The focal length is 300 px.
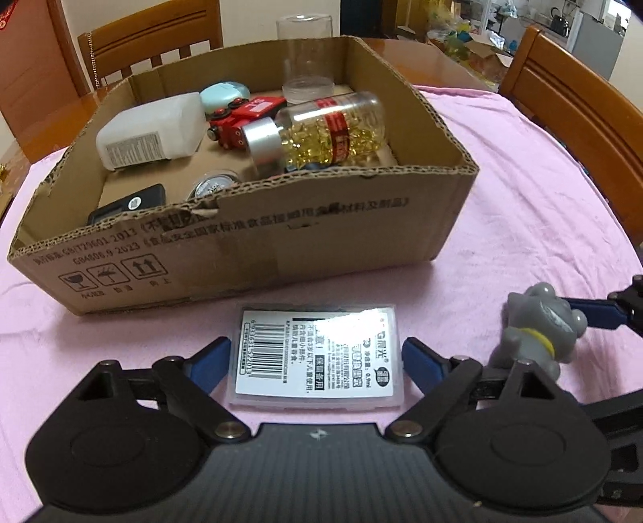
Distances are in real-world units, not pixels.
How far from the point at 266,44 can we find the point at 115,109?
0.164 metres

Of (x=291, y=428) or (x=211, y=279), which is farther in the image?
(x=211, y=279)

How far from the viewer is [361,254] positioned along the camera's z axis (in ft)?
0.496

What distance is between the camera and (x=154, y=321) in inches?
6.26

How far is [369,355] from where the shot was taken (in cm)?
14.4

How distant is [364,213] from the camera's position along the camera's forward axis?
0.124m

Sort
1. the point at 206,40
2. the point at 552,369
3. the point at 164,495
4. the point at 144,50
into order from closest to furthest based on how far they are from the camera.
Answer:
the point at 164,495
the point at 552,369
the point at 144,50
the point at 206,40

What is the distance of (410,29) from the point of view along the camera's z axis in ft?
8.234

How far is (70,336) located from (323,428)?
19.5cm

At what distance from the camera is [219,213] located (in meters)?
0.109

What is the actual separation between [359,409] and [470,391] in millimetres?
71

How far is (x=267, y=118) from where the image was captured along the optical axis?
16.3 centimetres

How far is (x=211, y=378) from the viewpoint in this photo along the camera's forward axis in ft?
0.381

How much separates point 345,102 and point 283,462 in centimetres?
18.6

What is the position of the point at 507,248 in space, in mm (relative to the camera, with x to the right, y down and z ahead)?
(138, -16, 187)

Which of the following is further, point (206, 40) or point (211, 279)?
point (206, 40)

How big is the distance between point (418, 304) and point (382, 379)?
5.2 cm

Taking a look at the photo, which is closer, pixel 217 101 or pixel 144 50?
pixel 217 101

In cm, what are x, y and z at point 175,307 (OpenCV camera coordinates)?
(-8.5, 2.2, 16.4)

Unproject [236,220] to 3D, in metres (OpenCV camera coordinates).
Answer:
(-0.032, -0.020, 0.115)

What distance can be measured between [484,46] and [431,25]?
0.870m

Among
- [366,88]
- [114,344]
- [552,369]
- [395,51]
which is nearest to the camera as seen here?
[552,369]

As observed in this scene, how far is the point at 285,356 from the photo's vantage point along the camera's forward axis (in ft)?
0.469
